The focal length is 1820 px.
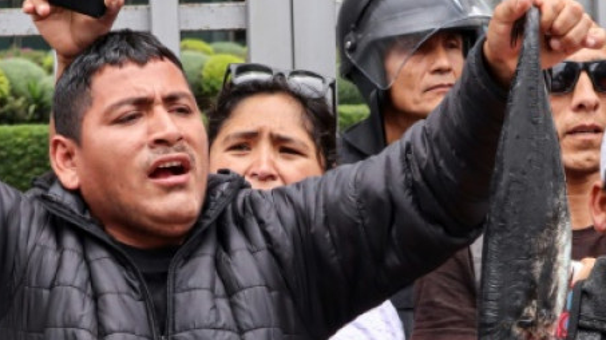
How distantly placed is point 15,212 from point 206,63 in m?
10.0

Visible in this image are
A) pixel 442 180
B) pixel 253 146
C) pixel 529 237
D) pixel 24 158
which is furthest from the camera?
pixel 24 158

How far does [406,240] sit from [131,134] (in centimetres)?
52

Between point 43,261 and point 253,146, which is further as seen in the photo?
point 253,146

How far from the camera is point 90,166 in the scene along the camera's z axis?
3.18m

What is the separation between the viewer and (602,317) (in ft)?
10.9

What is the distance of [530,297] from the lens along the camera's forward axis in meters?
2.48

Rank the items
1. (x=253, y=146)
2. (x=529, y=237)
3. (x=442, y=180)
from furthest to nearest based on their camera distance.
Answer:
(x=253, y=146) → (x=442, y=180) → (x=529, y=237)

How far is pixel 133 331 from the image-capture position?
301 centimetres

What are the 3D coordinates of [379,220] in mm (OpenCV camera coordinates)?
(128, 84, 3061)

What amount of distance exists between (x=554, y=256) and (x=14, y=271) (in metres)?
1.03

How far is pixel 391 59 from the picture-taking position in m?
4.56

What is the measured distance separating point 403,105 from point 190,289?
5.16 ft

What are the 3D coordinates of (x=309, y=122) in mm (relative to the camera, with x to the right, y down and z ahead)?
(15, -109, 4187)

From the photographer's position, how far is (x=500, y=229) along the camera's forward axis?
2491 millimetres

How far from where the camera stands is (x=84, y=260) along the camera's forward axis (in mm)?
3101

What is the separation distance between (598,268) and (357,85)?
4.97ft

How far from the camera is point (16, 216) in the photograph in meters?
3.12

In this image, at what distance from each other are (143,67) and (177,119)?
12 cm

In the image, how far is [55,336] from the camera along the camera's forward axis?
3025mm

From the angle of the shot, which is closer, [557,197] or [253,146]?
[557,197]

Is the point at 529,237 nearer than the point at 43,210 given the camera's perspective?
Yes

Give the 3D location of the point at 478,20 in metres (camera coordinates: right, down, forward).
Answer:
(0.44, -0.37, 4.58)
